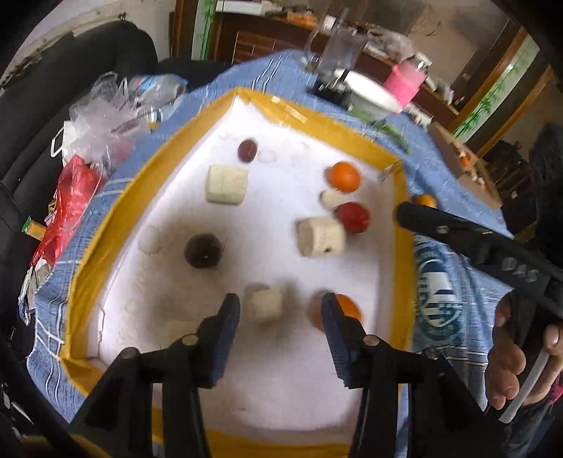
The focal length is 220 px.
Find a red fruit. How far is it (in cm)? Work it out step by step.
Location: (352, 215)
Endpoints: (344, 203), (364, 231)
Size in the image = sqrt((364 - 344)**2 + (231 - 203)**2) = 34 px
True size ~ 3.2 cm
Distance from the camera = focal length * true size / size in the image = 220 * 3.2 / 34 = 20.7 cm
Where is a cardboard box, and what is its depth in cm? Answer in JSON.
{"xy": [448, 145], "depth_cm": 38.0}
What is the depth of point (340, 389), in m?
0.141
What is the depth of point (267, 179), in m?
0.208
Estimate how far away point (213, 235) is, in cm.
16.8
